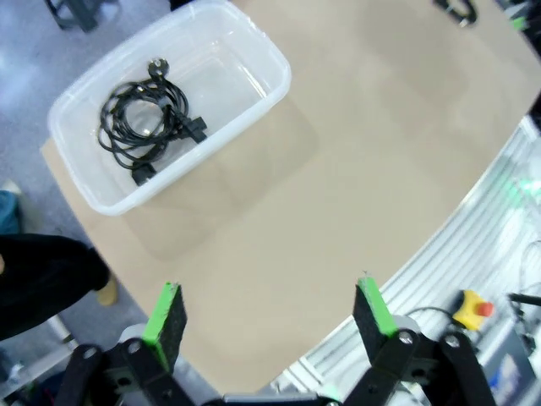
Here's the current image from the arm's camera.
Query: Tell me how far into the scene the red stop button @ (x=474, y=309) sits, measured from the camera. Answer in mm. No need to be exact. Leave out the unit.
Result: 589
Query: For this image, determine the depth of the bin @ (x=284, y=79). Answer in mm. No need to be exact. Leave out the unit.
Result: 388
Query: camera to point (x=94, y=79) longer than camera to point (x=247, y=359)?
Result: no
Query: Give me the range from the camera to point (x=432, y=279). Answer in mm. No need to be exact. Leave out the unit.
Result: 655
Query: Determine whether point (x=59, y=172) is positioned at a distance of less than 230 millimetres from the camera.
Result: no
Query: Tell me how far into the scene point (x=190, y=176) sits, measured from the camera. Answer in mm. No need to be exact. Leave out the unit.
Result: 484
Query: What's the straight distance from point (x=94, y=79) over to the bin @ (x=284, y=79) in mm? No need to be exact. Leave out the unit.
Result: 283
